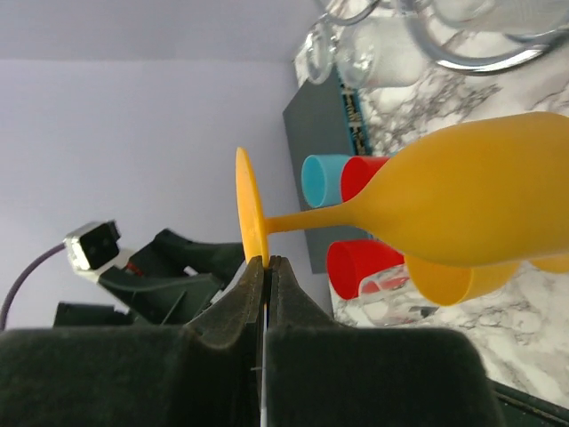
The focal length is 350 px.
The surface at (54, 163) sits 77.4 centimeters from the camera.
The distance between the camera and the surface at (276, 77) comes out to 98.1 centimeters.
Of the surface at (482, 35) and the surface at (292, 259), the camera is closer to the surface at (482, 35).
